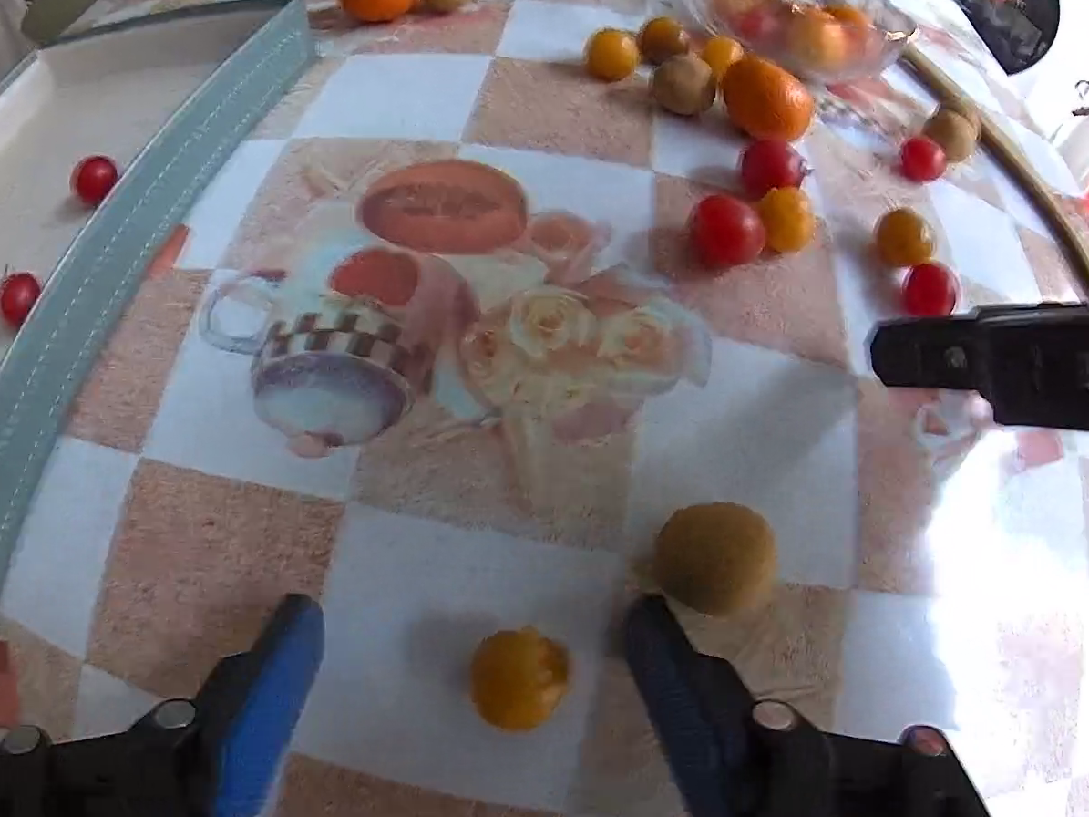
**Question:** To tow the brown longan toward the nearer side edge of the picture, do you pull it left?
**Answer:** No

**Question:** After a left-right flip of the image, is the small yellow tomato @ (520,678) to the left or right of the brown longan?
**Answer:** Right

